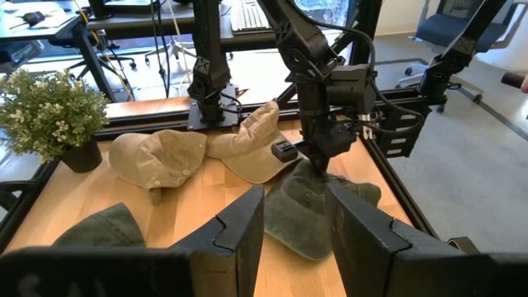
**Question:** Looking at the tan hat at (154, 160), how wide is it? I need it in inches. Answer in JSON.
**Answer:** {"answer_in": 5.9}

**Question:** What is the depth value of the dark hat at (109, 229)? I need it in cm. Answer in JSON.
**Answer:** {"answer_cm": 43.7}

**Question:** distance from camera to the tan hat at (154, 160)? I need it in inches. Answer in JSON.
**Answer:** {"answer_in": 20.8}

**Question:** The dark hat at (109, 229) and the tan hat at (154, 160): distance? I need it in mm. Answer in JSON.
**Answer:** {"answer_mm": 148}

